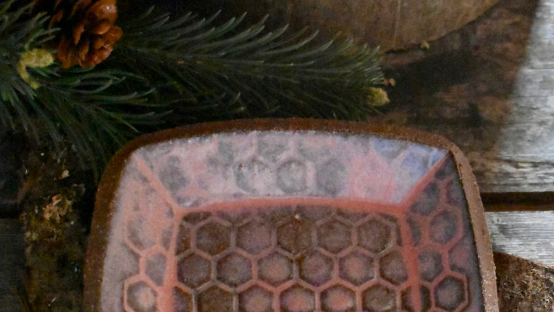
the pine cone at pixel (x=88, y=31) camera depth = 26.6 cm
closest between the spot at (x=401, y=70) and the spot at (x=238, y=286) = the spot at (x=238, y=286)
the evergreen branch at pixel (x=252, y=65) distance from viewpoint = 30.6 cm
